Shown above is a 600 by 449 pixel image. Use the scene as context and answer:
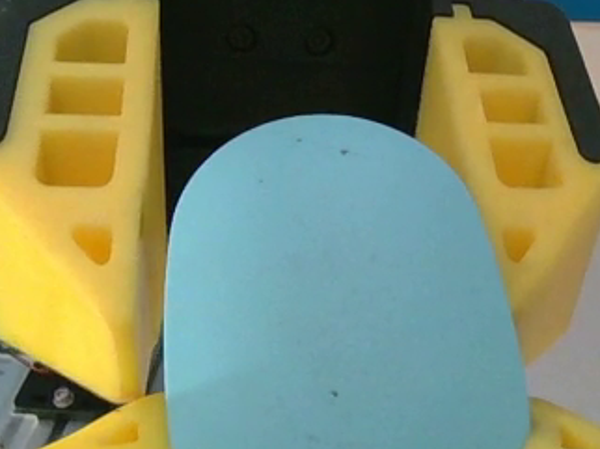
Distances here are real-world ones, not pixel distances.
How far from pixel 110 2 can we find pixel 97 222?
0.151 feet

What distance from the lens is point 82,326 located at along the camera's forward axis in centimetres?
9.5

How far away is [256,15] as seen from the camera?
151mm

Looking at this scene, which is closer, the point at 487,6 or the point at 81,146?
the point at 81,146

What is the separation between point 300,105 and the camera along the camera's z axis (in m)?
0.162

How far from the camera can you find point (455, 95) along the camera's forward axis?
120 millimetres

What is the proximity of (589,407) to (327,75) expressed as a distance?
41.5cm

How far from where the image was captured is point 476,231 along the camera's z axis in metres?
0.089

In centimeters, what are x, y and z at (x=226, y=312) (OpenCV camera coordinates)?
(-0.8, 0.9, 8.1)

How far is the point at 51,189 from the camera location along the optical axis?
98 mm

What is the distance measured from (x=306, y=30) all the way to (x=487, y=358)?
0.095m

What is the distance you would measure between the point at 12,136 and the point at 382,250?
0.054 m

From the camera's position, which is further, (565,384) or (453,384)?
(565,384)

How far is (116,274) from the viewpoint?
0.093 metres

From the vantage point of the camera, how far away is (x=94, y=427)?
3.33 inches

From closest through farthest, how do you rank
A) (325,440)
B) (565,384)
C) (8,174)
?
(325,440), (8,174), (565,384)

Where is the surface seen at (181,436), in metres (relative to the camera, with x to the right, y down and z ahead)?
(-0.012, 0.021, 0.075)

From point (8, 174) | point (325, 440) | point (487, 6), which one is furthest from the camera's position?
point (487, 6)

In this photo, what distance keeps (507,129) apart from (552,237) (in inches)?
0.84

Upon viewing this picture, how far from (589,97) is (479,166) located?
0.028 meters

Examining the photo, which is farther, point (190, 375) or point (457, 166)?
point (457, 166)

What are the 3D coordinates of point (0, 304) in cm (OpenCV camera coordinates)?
(-4.2, 1.1, 10.7)

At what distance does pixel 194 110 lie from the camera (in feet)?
0.529
